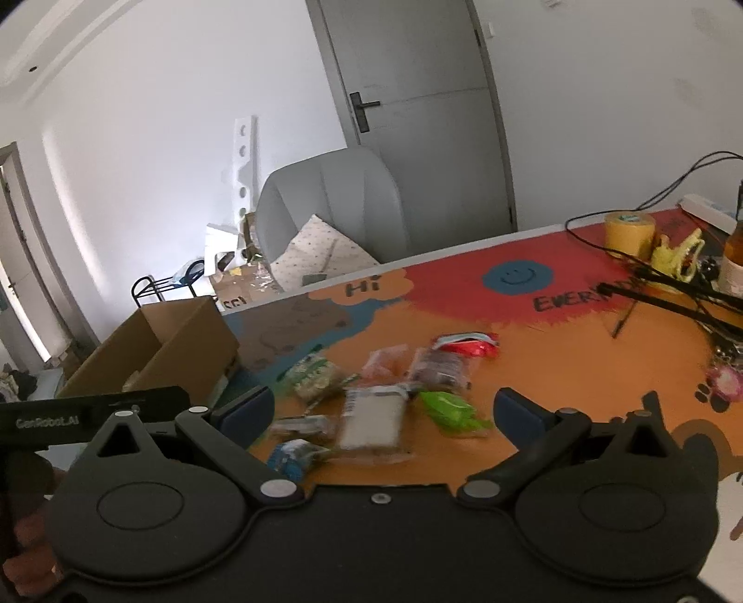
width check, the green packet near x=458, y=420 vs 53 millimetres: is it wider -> no
